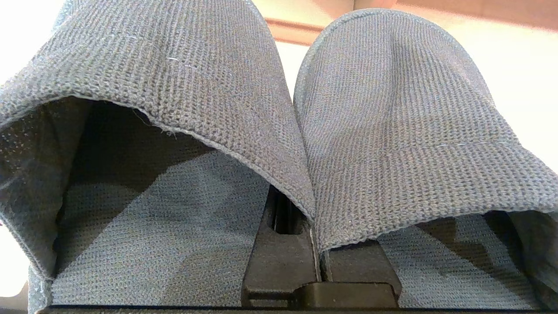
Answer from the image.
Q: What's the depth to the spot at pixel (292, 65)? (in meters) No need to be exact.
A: Roughly 0.57m from the viewpoint.
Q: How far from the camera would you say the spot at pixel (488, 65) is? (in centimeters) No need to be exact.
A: Looks like 64cm.
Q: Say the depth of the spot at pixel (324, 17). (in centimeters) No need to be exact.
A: Somewhere near 60cm.
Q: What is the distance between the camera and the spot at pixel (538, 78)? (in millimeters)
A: It's 646mm away.
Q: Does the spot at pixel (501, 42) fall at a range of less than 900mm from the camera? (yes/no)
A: yes
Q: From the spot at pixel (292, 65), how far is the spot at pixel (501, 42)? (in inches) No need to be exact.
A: Straight line: 19in.
